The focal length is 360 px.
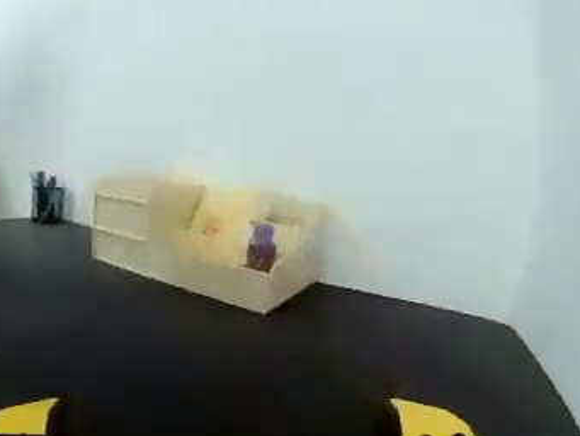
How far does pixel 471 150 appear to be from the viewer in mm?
551

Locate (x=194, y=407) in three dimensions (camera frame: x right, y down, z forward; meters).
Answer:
(-0.065, 0.138, 0.229)

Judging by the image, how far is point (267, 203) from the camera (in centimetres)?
60.7

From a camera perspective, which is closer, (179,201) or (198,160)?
(179,201)

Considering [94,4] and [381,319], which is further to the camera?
[94,4]

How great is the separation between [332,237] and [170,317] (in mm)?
340

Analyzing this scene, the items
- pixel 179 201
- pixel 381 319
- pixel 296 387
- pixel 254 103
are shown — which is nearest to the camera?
pixel 296 387

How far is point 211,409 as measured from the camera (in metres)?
0.232

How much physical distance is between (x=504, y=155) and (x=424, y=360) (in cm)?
37.7

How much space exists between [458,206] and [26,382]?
24.54 inches

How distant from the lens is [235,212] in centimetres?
59.6

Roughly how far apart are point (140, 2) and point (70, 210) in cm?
60.2

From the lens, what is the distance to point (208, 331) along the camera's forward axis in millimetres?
371

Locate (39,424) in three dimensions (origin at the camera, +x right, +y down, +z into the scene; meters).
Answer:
(-0.064, 0.055, 0.066)

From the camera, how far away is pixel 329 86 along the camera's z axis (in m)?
0.623

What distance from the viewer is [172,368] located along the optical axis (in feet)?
0.910

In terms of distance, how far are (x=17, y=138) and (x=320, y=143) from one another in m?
1.031

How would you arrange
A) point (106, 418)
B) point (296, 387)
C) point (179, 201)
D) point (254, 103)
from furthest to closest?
point (254, 103)
point (179, 201)
point (296, 387)
point (106, 418)

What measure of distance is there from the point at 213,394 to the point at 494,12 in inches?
28.66

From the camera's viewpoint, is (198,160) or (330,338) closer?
(330,338)

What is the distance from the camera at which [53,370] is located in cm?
22.3

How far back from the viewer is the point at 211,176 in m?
0.712

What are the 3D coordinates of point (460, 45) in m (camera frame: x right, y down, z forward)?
(0.314, -0.305, 0.539)
